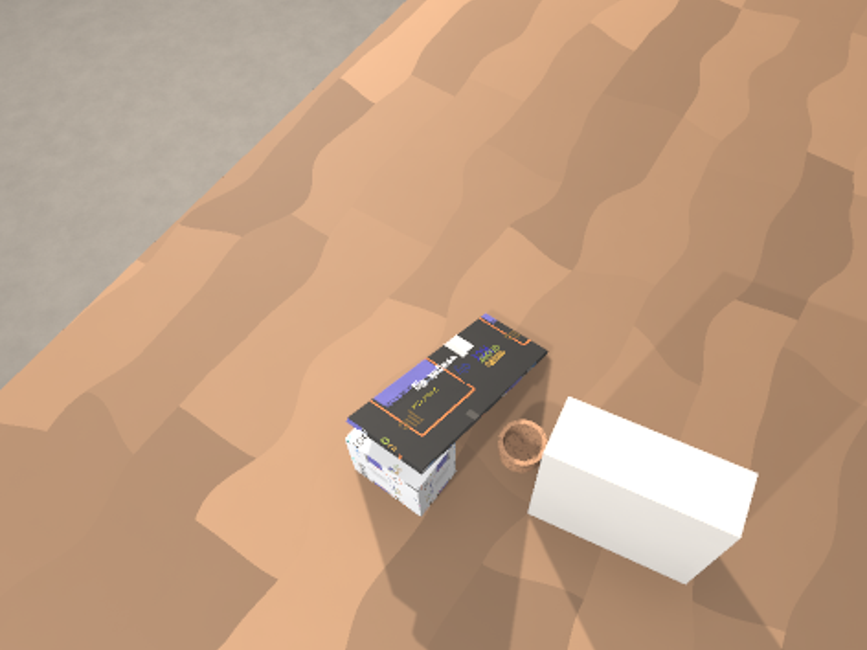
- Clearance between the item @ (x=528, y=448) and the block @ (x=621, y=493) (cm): 0.4
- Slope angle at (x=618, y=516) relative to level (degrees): 90
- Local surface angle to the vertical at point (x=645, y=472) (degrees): 90
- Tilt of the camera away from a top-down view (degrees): 33
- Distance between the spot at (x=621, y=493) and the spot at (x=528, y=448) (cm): 11.7
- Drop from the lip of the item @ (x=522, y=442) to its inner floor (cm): 1.2
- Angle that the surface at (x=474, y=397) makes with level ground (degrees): 24
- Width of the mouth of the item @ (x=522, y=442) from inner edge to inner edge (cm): 2.6
